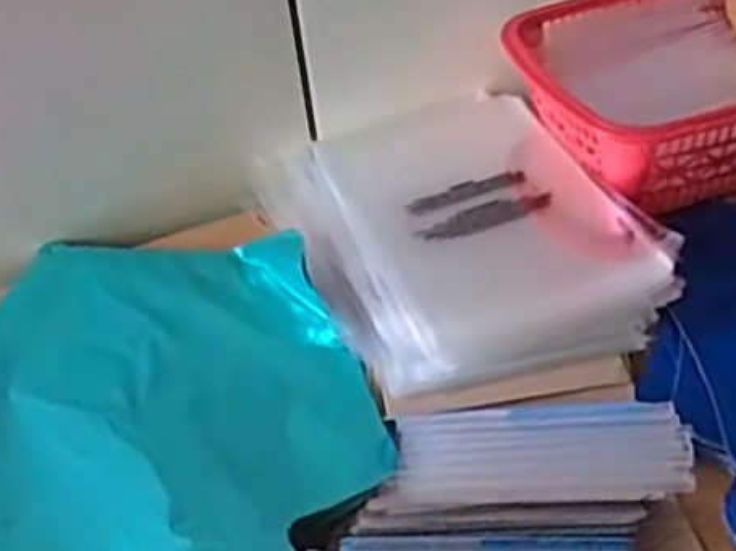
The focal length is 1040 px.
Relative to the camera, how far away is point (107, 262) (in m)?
0.578

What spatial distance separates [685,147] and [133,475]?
1.035 feet

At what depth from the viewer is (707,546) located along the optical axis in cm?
42.5

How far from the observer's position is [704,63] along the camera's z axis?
64.5cm

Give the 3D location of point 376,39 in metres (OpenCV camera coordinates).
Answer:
(0.007, -0.185, 0.811)

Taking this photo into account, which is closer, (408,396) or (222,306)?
(408,396)

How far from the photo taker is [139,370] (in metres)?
0.517

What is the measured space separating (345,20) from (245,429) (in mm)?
420

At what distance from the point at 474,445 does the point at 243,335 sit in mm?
142

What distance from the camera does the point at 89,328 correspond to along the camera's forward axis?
21.40 inches

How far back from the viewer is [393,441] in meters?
0.464

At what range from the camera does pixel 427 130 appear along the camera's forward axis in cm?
62.8

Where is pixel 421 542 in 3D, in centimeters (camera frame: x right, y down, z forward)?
(2.2, 10.5, 41.5)

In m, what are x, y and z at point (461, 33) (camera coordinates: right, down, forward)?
(0.075, -0.193, 0.817)

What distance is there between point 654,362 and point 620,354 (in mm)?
21

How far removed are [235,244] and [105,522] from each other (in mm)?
183

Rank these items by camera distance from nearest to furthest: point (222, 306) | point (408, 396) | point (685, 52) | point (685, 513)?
point (685, 513), point (408, 396), point (222, 306), point (685, 52)

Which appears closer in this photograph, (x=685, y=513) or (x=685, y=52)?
(x=685, y=513)

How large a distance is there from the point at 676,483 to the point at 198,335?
0.803 ft

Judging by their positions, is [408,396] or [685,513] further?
[408,396]

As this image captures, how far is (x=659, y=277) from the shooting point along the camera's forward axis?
1.599 feet

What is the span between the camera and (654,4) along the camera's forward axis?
0.640 meters

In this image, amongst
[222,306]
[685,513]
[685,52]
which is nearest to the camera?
[685,513]
